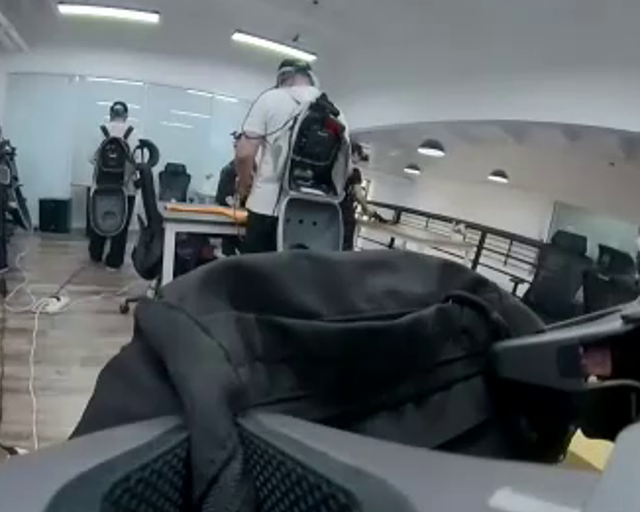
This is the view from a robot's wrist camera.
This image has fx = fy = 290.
(1) camera to the surface at (53, 297) longer than camera to the surface at (71, 108)? (yes/no)
Solution: no
(2) How far does the surface at (71, 108) sit from the surface at (179, 24) (feet)?
Solution: 7.3 ft
(3) Estimate depth: the surface at (372, 114). (in feet)
Solution: 16.2 ft
